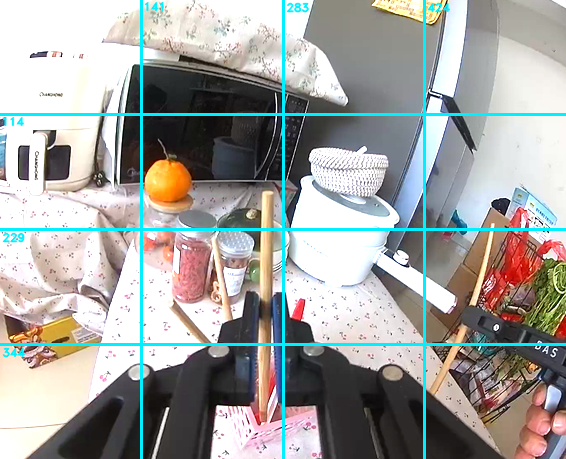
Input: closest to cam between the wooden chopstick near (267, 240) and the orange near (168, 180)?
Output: wooden chopstick
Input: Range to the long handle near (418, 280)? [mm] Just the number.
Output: 471
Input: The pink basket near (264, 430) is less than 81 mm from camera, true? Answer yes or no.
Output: No.
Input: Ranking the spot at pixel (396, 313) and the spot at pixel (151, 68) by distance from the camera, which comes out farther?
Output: spot at pixel (396, 313)
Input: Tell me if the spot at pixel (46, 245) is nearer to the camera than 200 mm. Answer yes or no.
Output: No.
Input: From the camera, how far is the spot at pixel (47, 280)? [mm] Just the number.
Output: 367
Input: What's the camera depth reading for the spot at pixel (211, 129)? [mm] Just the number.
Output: 500
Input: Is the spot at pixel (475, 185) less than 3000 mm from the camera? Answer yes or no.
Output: Yes.
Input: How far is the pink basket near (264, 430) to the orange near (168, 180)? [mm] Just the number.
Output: 371
